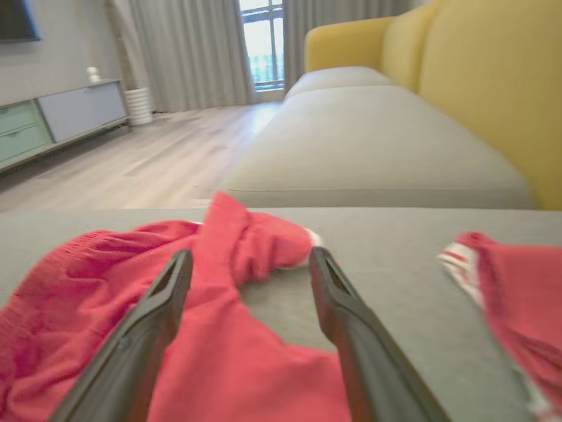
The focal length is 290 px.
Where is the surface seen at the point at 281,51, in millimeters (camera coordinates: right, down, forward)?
(-6, -1799, 3428)

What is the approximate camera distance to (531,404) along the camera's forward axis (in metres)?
0.15

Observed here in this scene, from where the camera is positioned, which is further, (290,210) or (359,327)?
(290,210)

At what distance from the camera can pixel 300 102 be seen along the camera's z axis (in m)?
1.15

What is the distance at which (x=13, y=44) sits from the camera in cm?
197.5

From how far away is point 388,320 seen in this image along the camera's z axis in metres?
0.20

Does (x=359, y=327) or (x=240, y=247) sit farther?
(x=240, y=247)

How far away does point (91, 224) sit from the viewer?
1.216 ft

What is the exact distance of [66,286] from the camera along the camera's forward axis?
7.33 inches

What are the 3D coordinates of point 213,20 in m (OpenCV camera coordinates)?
(-0.741, -2.091, 3.245)

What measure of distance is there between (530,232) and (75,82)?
332.0cm

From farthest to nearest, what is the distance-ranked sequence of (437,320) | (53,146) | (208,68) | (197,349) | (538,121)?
1. (208,68)
2. (53,146)
3. (538,121)
4. (437,320)
5. (197,349)

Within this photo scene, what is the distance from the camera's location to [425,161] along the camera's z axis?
1.757 feet

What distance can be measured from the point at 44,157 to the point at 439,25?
112.17 inches

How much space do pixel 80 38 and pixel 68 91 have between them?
3.020 feet

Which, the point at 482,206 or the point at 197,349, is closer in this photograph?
the point at 197,349

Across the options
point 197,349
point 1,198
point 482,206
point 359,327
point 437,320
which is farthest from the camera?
point 1,198

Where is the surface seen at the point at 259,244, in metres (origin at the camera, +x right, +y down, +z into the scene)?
(-0.018, 0.027, 0.230)

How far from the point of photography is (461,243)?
0.786 feet

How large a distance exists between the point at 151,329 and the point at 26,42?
9.921 ft

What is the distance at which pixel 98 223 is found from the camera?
374 millimetres

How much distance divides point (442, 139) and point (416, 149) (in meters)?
0.09

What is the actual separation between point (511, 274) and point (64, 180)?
2.17 meters
